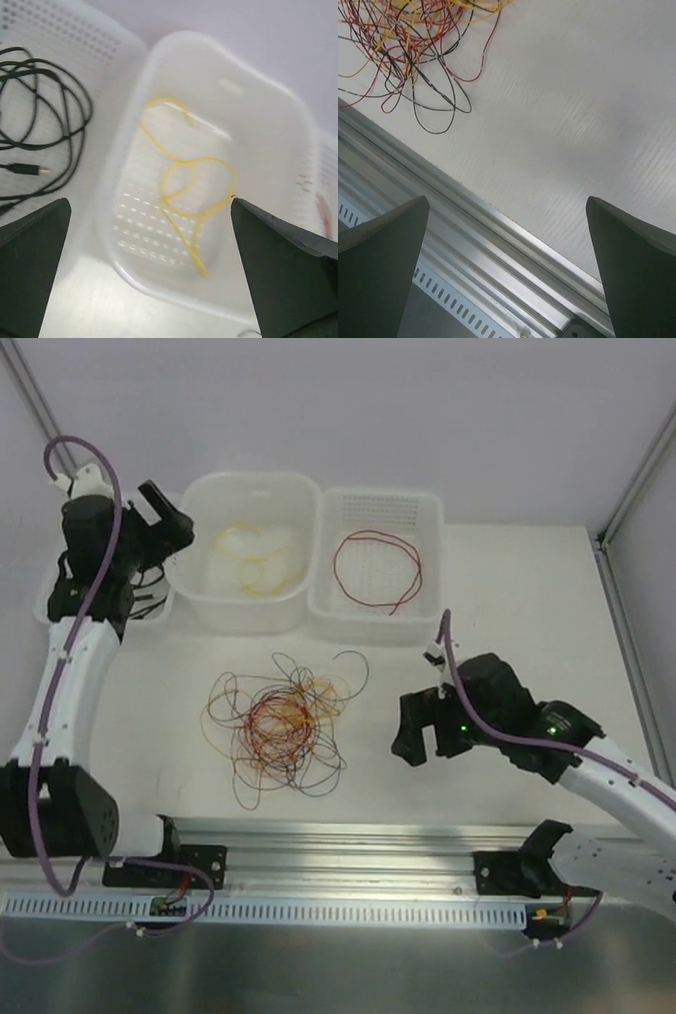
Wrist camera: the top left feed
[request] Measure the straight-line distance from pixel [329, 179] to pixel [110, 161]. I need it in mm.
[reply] About 541 millimetres
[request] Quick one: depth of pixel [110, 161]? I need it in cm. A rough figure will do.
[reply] About 28 centimetres
